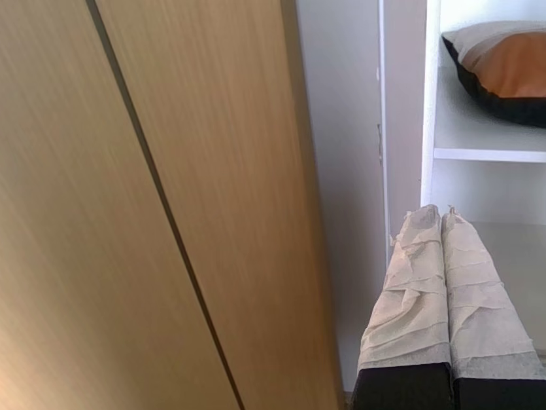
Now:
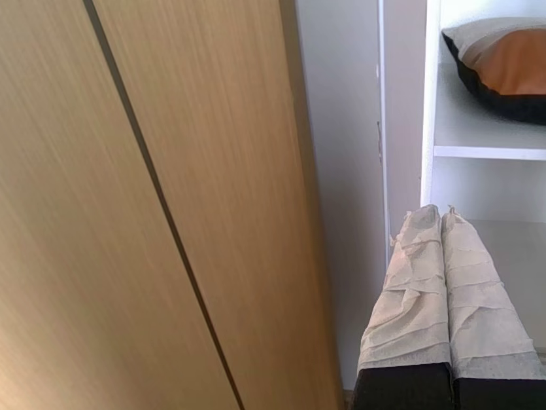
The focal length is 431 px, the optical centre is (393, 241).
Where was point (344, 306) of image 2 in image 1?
[345, 308]
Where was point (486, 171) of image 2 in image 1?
[486, 173]
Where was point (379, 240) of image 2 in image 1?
[380, 242]
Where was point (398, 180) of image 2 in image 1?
[398, 182]
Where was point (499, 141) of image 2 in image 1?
[499, 143]
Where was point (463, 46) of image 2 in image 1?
[462, 49]
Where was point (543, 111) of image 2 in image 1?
[542, 113]
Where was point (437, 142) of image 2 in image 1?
[437, 144]
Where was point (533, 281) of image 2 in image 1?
[533, 283]
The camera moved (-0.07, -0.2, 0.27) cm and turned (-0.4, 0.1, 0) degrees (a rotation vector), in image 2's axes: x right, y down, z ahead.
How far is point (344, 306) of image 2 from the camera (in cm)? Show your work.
Same point in image 1: (345, 308)
Lens distortion: small
Corrected for the turn = (345, 308) rotated by (0.4, -0.1, 0) degrees = (344, 305)
Parallax in y = 305 - 306 = -1 px, too small to triangulate
Depth ≈ 64.4 cm
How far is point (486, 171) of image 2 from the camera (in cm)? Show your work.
Same point in image 1: (486, 173)
Lens distortion: small
Corrected for the turn = (486, 173) rotated by (0.4, -0.1, 0) degrees = (485, 170)
Parallax in x = 485 - 486 = -1 px, too small to triangulate
Depth ≈ 111.6 cm
